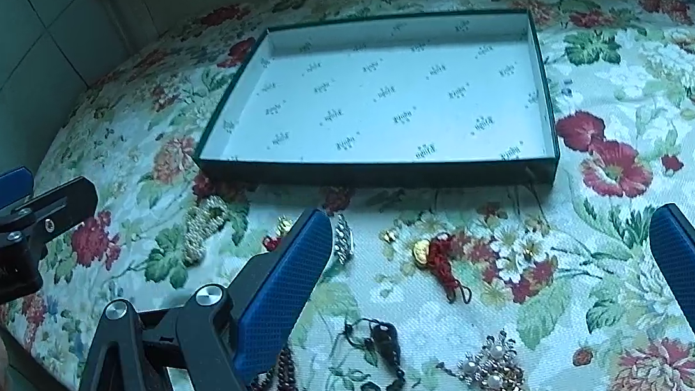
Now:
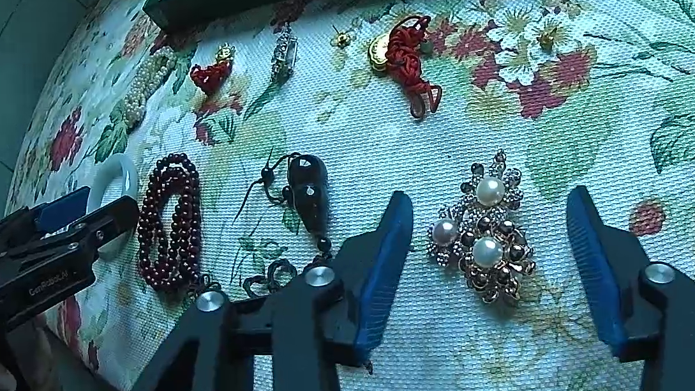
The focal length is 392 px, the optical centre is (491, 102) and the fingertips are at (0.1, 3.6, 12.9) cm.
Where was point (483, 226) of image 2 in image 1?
[493, 368]
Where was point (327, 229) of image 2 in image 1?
[400, 364]
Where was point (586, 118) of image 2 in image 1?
[550, 303]
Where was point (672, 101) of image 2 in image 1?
[601, 291]
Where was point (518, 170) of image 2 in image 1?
[513, 338]
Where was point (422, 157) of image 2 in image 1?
[455, 324]
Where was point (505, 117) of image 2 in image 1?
[504, 302]
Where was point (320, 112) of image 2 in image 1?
[380, 289]
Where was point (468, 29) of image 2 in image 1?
[477, 241]
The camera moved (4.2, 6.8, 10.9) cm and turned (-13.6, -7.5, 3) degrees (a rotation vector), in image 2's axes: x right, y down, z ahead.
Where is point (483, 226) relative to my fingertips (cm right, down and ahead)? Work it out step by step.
Same point in image 1: (493, 368)
Lens distortion: too large to triangulate
Estimated depth ≈ 11.7 cm
Right of the camera ≈ -0.2 cm
Down from the camera ≈ 3.9 cm
From the fingertips = (right, down, depth) − fingertips = (-0.2, 3.9, 11.7) − (0.1, 3.6, 12.9) = (-0.3, 0.3, -1.2) cm
Between the fingers? yes
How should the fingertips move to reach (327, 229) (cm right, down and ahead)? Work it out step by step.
Same point in image 1: (400, 364)
Lens distortion: large, but it has little effect on this depth
Corrected for the turn = (400, 364) rotated by (13.6, 7.5, -3) degrees = (470, 245)
Shift in x = 470 − 327 = 143 px
Pixels from centre = 470 − 491 = -21 px
Depth = (focal length × move right − pixels from centre × move ahead) / shift = (392 × 4.2 − (-21) × 10.9) / 143 = (1646.4 − (-228.9)) / 143 = 1875.3 / 143 = 13.1 cm
Right of the camera ≈ -6.1 cm
Down from the camera ≈ 4.7 cm
From the fingertips = (right, down, depth) − fingertips = (-6.1, 4.7, 13.1) − (0.1, 3.6, 12.9) = (-6.2, 1.1, 0.2) cm
Between the fingers? no
